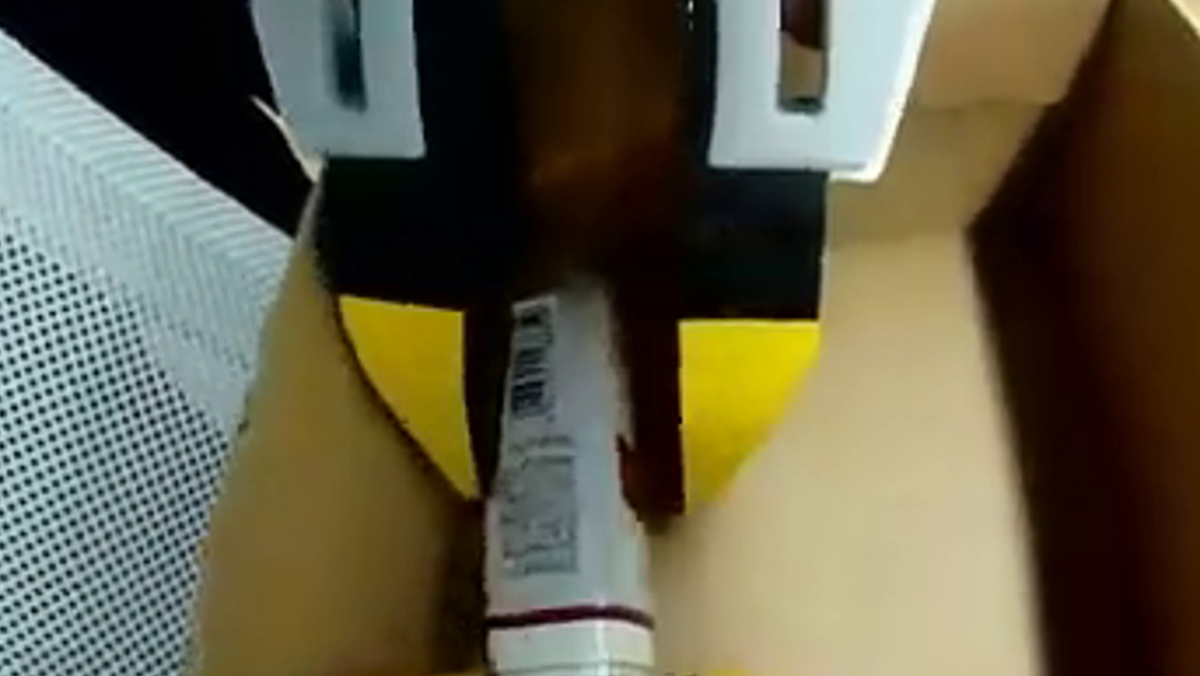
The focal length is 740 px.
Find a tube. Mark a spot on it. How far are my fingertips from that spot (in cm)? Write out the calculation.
Where the fingertips would meet: at (645, 656), depth ≈ 12.8 cm
Tube: at (558, 474), depth ≈ 13.0 cm
Ahead = object depth - fingertip depth = 13.0 - 12.8 = 0.2 cm
Right of the fingertips ≈ -1.6 cm
Down from the fingertips ≈ -3.4 cm
Distance = sqrt(ahead^2 + right^2 + down^2) = sqrt(0.2^2 + (-1.6)^2 + (-3.4)^2) = 3.8 cm
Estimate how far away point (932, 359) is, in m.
0.16
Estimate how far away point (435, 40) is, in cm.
9.0
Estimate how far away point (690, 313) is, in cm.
10.2
